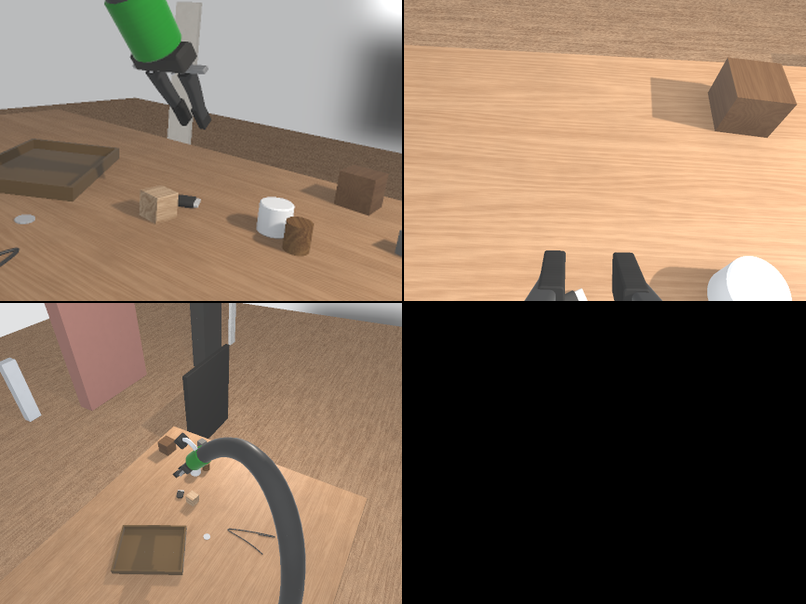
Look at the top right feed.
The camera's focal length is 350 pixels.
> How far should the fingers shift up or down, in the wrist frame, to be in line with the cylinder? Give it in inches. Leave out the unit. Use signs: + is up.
-1.7
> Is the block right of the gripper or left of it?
right
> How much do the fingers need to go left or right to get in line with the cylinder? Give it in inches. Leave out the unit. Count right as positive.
+4.4
